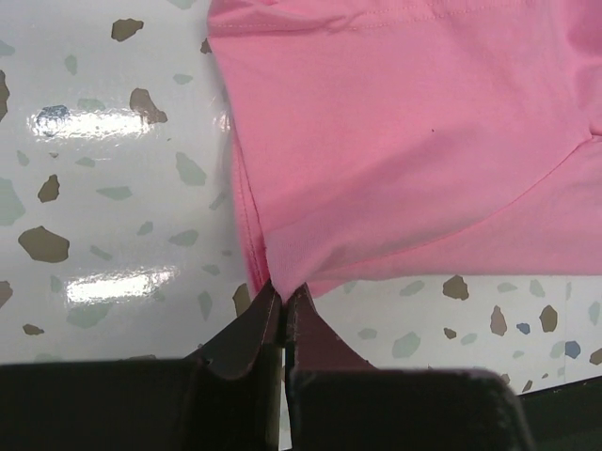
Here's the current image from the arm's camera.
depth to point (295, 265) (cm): 15
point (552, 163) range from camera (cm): 22
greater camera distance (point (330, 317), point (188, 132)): point (330, 317)
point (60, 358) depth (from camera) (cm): 17
